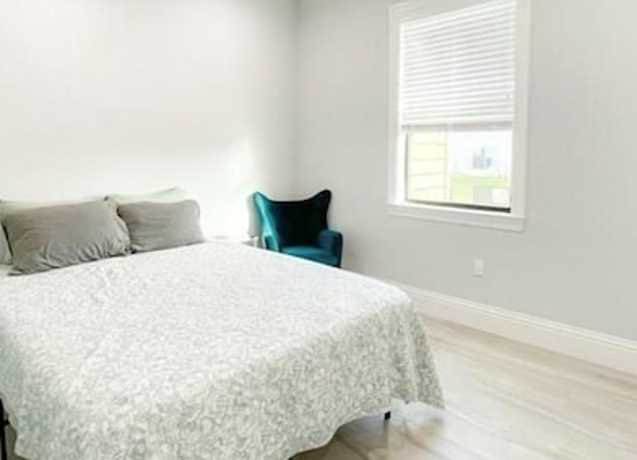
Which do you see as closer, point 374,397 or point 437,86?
point 374,397

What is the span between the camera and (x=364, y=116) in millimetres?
3919

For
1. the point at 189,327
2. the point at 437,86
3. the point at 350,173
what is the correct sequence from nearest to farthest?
the point at 189,327 < the point at 437,86 < the point at 350,173

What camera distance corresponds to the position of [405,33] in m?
3.53

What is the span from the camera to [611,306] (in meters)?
2.84

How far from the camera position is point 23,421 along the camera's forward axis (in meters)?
1.51

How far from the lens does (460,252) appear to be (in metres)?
3.44

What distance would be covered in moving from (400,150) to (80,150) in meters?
2.47

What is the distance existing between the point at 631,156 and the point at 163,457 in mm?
2783

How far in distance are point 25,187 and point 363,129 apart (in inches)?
104

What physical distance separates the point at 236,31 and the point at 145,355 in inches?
123

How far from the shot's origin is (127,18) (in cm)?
308

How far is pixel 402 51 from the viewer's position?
11.7ft

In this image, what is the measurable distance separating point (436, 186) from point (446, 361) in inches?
53.6

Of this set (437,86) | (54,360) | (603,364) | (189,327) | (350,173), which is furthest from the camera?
(350,173)

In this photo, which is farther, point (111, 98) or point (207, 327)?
point (111, 98)

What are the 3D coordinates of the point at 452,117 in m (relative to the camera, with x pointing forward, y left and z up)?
(3.38, -1.00, 0.86)

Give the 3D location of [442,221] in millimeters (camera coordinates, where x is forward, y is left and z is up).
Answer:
(3513, -935, 84)

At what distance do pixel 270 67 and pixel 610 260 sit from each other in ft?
10.1

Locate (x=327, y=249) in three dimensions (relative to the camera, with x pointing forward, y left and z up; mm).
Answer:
(3917, -62, -145)

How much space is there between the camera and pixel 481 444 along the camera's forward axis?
219 centimetres

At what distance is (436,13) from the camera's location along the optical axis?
130 inches

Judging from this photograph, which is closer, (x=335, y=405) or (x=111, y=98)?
(x=335, y=405)
